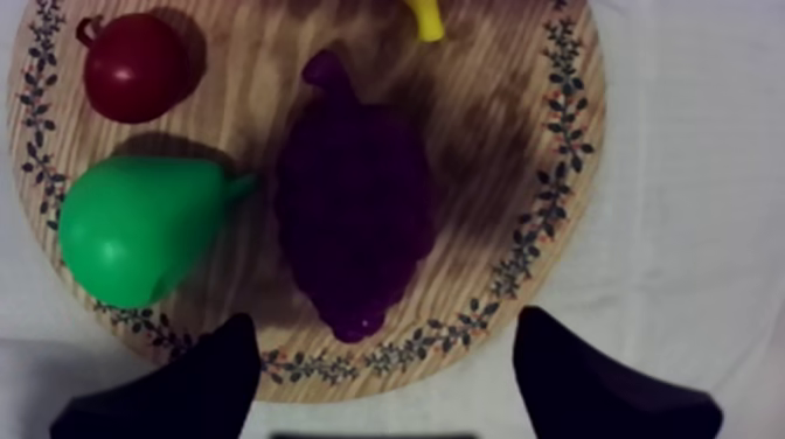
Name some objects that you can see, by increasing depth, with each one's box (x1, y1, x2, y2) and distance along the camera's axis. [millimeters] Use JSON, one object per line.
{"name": "red toy apple", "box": [77, 14, 190, 124], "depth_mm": 142}
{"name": "green toy pear", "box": [58, 156, 255, 308], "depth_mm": 145}
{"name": "purple toy grapes", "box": [276, 51, 436, 343], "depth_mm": 163}
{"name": "round wooden board", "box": [8, 0, 605, 403], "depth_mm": 206}

